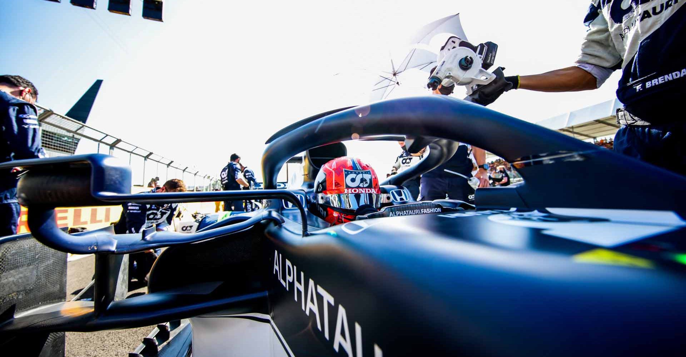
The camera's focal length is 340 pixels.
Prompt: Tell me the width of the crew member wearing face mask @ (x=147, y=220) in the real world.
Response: 45cm

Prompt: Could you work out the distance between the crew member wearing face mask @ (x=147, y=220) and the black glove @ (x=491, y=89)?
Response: 345cm

